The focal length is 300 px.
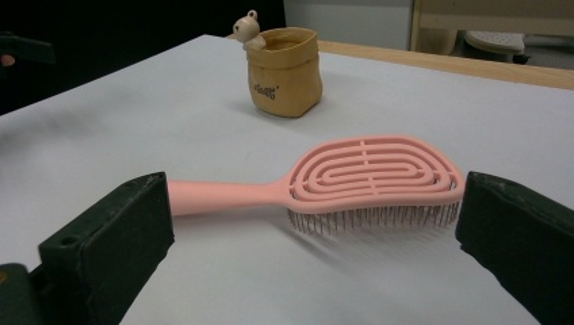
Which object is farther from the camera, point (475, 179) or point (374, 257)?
point (374, 257)

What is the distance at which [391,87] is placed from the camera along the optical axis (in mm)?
345

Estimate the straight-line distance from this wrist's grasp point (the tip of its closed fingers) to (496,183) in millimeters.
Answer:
58

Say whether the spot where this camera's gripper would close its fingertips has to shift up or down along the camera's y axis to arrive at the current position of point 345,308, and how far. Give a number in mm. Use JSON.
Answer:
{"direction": "down", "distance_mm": 73}

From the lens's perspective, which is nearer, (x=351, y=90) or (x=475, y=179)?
(x=475, y=179)

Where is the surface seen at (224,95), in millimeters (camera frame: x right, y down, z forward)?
(-86, -92, 405)

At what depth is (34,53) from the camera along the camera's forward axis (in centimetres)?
36.0

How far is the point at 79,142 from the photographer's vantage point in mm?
366

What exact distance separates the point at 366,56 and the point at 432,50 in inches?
51.47

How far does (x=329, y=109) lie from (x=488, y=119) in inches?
5.95

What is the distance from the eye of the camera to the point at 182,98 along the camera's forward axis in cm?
42.3

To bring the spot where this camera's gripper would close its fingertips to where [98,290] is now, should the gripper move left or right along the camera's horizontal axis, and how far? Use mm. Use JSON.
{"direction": "left", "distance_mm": 47}

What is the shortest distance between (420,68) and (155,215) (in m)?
0.383

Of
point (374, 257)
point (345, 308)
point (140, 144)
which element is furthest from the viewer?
point (140, 144)

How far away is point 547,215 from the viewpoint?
0.214 feet

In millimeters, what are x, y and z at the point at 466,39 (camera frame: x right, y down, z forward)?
(1043, -709, 1694)

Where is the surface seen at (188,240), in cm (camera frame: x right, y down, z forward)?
(-7.2, 5.7, 21.5)

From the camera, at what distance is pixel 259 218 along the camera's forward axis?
0.725ft

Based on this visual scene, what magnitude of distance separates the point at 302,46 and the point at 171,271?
0.222 metres

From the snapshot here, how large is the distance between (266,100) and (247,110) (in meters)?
0.047

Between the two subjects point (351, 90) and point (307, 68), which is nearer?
point (307, 68)

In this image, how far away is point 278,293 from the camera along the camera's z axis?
0.567 feet

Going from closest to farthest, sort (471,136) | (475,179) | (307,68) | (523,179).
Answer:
1. (475,179)
2. (523,179)
3. (471,136)
4. (307,68)

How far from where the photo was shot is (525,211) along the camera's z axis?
6.8cm

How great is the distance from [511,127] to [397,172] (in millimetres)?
142

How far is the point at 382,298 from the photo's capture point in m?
0.160

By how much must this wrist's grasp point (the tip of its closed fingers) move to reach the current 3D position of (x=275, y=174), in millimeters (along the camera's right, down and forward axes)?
(-19, 4, 145)
